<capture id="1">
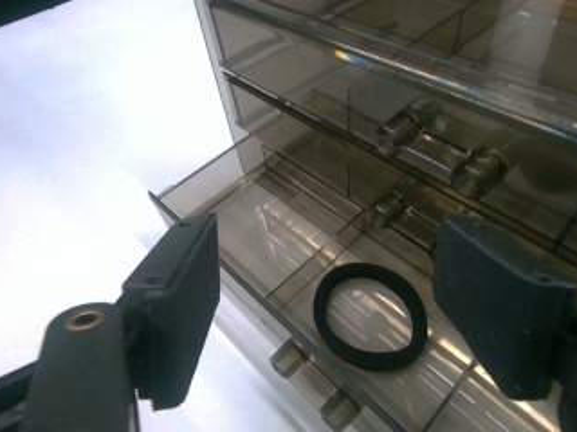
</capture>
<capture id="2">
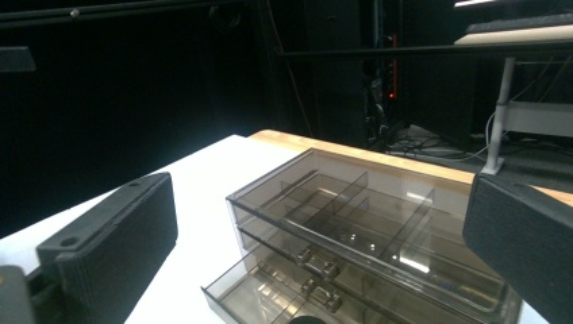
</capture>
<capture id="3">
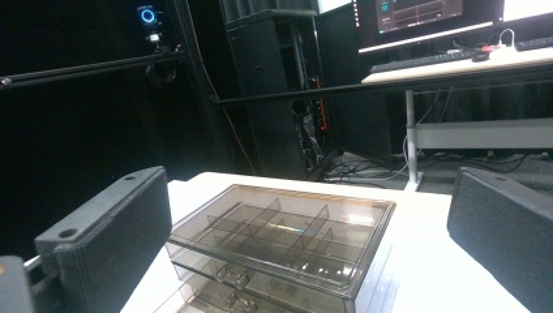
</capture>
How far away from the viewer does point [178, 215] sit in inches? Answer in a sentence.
Point [178, 215] has a depth from the camera of 22.7 inches.

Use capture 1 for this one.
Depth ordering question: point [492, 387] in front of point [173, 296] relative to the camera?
no

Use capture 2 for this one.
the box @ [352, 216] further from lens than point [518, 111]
no

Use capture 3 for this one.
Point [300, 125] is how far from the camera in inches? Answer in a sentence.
Seen from the camera, point [300, 125] lies at a depth of 82.8 inches.

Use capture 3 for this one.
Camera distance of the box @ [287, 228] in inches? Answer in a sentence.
By my estimate, the box @ [287, 228] is 13.6 inches from the camera.

